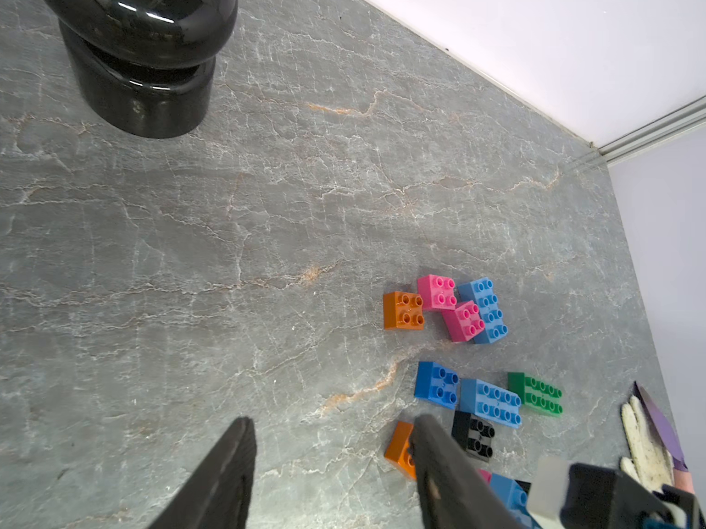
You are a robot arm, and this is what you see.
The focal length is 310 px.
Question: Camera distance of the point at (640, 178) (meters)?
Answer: Roughly 0.692 m.

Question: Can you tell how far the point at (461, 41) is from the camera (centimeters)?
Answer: Somewhere near 48.5 cm.

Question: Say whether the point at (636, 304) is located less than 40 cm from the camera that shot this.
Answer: No.

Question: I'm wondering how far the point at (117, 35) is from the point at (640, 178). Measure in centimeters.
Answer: Straight line: 90.2 cm.

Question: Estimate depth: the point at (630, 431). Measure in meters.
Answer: Around 0.481 m.

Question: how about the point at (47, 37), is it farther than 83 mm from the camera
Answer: Yes.

